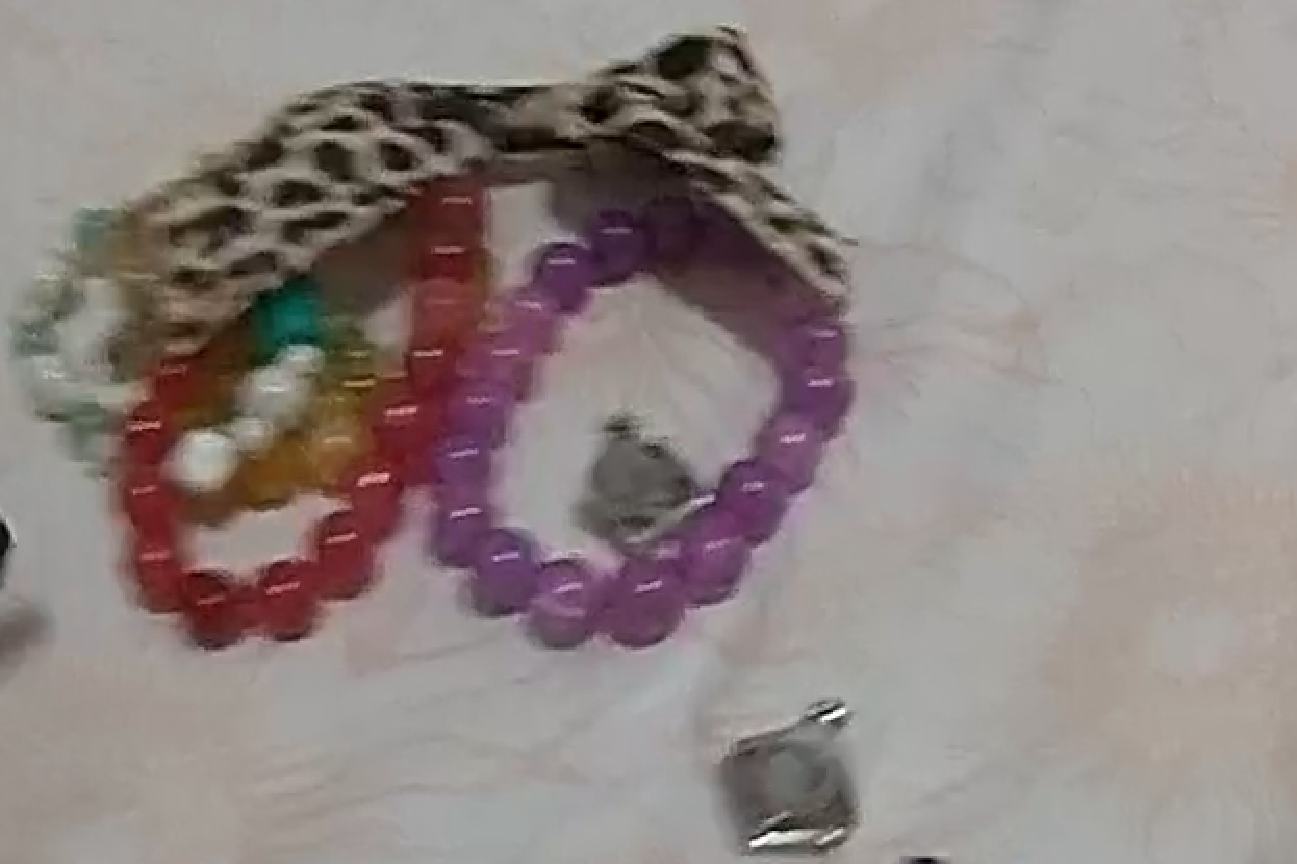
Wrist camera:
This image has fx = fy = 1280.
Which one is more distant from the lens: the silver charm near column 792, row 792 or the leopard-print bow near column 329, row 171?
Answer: leopard-print bow
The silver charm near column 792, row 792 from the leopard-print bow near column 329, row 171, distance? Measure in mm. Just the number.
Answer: 114
